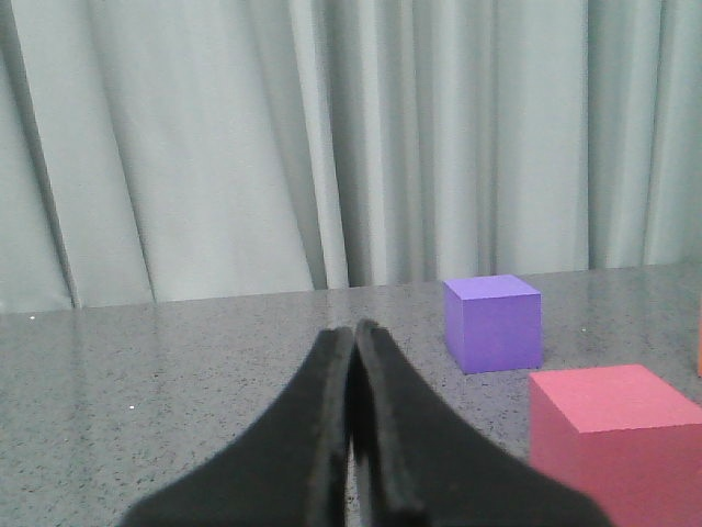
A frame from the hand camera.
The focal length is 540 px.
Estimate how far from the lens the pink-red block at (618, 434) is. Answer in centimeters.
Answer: 22.4 centimeters
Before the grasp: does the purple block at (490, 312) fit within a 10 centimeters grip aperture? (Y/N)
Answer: Y
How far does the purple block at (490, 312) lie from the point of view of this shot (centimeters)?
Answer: 40.7 centimeters
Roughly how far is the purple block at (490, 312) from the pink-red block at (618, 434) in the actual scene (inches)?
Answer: 7.3 inches
